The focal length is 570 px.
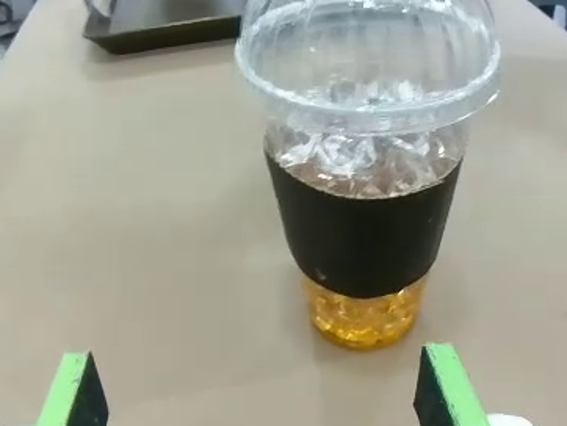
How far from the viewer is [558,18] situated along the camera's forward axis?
2122mm

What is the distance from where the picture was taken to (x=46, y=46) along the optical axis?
1.837 ft

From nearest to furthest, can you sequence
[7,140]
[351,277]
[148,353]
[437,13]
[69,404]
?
[69,404] < [437,13] < [351,277] < [148,353] < [7,140]

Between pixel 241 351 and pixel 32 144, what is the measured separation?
0.26 m

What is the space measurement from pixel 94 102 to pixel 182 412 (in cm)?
30.2

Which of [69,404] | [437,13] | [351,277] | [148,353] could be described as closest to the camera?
[69,404]

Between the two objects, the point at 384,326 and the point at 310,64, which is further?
the point at 384,326

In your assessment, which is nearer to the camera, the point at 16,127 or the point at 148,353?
the point at 148,353

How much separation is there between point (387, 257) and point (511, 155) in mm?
208

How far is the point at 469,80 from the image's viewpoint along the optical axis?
0.527ft

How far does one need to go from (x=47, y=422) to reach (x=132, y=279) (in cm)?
21.6

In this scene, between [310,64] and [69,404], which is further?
[310,64]

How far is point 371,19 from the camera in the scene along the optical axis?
0.505ft

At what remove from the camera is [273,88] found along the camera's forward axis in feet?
0.54

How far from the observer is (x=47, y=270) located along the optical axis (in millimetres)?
317

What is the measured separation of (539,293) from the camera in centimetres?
28.1

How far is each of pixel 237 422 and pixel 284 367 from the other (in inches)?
1.40

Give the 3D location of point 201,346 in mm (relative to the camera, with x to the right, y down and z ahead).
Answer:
(-41, 66, 273)

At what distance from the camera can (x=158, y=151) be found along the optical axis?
1.305 feet

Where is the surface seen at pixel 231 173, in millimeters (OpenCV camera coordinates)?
(-35, -26, 375)

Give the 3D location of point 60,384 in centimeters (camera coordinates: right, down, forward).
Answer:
(-4.6, 3.5, 10.7)

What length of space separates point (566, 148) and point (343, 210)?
0.860 feet

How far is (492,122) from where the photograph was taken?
1.313 ft
